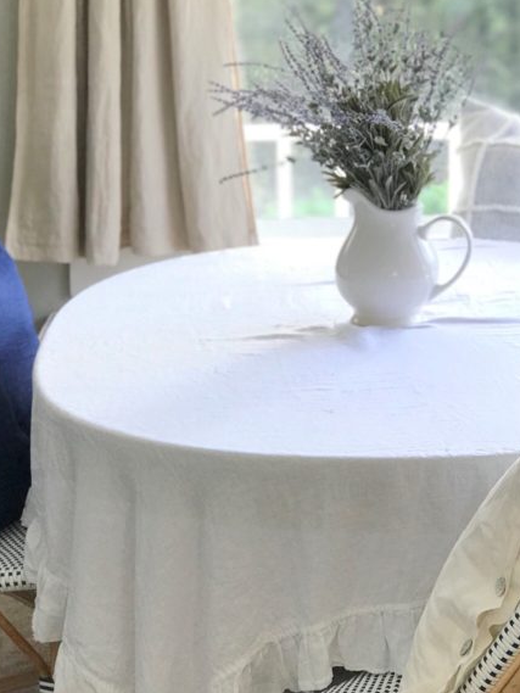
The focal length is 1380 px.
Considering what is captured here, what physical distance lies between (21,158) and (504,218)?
124 cm

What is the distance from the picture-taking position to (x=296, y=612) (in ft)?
5.75

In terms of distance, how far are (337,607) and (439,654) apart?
26 centimetres

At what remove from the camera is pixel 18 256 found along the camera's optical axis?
11.7 ft

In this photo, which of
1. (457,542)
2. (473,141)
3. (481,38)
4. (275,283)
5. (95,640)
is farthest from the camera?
(481,38)

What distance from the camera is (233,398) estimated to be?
1934mm

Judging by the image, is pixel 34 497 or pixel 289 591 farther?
pixel 34 497

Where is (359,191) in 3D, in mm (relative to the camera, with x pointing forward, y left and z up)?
(2278, -165, 256)

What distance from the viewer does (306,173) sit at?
16.5ft

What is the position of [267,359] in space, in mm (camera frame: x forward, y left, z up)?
(2132, -11, -20)

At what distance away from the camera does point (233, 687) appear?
176 cm

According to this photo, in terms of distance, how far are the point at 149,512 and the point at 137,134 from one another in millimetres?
1880

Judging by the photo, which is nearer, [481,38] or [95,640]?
[95,640]

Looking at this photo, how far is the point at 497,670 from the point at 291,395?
0.62 meters

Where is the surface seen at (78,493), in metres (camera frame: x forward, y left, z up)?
(1.84, 0.24, -0.19)

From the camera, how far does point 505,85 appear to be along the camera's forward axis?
246 inches

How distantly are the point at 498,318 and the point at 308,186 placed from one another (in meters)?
2.90

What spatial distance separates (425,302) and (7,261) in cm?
83

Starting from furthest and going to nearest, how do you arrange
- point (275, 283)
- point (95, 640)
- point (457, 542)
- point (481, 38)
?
1. point (481, 38)
2. point (275, 283)
3. point (95, 640)
4. point (457, 542)

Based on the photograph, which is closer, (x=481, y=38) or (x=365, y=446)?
(x=365, y=446)

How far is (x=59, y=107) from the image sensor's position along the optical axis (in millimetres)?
3461

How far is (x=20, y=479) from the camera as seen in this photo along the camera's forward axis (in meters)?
2.27

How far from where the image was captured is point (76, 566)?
186 centimetres
